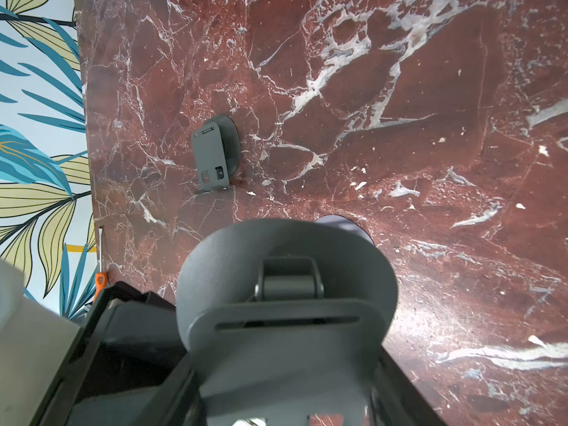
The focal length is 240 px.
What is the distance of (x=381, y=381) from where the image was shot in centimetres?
7.7

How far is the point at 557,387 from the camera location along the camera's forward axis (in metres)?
0.191

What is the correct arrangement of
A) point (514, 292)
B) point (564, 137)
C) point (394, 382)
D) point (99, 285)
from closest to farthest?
point (394, 382) → point (564, 137) → point (514, 292) → point (99, 285)

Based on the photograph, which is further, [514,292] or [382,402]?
[514,292]

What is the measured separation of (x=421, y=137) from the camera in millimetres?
220

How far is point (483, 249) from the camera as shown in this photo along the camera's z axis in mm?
205

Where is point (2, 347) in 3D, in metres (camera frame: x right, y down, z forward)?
(-0.109, 0.049, 0.096)

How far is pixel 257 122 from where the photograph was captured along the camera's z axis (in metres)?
0.308

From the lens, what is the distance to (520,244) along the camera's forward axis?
7.59 inches

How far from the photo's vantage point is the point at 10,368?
0.098 meters

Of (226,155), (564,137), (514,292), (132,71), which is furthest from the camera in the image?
(132,71)

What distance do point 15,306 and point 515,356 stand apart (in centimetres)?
31.9

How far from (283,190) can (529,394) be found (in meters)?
0.279

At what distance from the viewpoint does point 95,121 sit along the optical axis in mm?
525

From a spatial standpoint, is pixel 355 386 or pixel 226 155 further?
pixel 226 155

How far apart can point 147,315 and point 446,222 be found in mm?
236

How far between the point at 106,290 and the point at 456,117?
0.285 metres

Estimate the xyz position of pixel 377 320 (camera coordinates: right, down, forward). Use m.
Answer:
(0.026, 0.028, 0.068)

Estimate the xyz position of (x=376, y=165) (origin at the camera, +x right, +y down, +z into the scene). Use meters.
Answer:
(0.092, -0.044, 0.242)

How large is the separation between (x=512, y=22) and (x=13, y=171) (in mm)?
812

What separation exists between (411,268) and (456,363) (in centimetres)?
8.8

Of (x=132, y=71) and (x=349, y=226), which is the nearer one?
(x=349, y=226)

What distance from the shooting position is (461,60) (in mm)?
199
